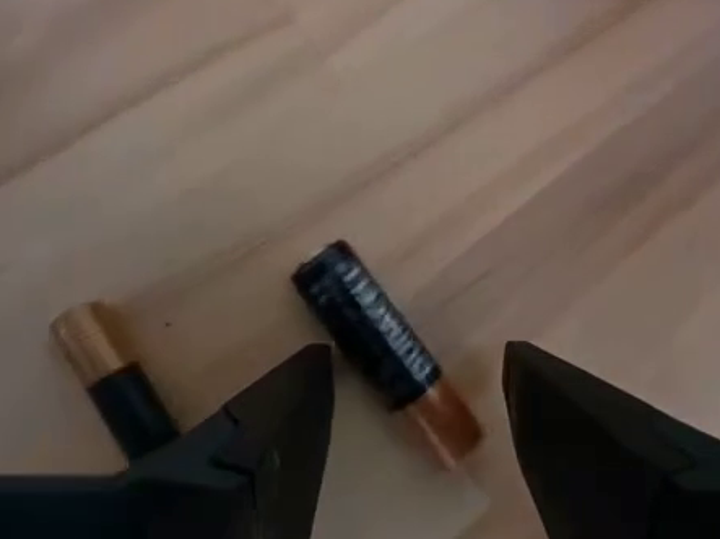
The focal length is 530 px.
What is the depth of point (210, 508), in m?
0.047
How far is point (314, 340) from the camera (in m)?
0.110
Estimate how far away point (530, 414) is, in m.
0.091
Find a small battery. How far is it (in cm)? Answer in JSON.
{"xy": [355, 310], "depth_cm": 10.1}
